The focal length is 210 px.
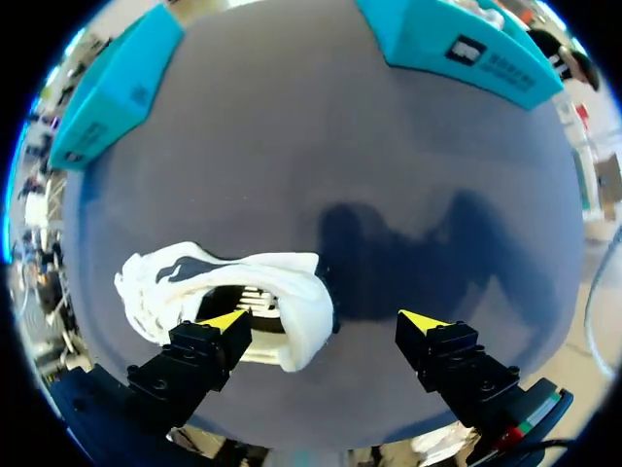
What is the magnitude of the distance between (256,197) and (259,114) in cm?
10.9

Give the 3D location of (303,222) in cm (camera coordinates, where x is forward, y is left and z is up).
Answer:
(21.6, 2.2, 1.8)

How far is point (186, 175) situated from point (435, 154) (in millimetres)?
319

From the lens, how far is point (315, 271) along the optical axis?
0.197 meters

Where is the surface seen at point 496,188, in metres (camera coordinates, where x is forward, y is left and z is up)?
(0.211, -0.247, 0.073)

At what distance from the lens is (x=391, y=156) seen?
0.211 m

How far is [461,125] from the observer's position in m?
0.208

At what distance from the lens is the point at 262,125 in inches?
8.30

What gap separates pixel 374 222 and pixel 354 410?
10.77 inches

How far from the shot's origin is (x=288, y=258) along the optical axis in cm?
20.8

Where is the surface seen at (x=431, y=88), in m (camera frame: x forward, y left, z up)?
(0.206, -0.156, 0.219)

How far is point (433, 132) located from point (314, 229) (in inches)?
7.72

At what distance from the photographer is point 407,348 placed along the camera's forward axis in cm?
8.4

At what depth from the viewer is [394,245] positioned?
8.49 inches

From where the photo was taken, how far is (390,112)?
209 millimetres

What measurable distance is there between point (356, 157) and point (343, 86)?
10.5 centimetres

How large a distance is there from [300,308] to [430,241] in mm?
169

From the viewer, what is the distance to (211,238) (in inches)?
8.55
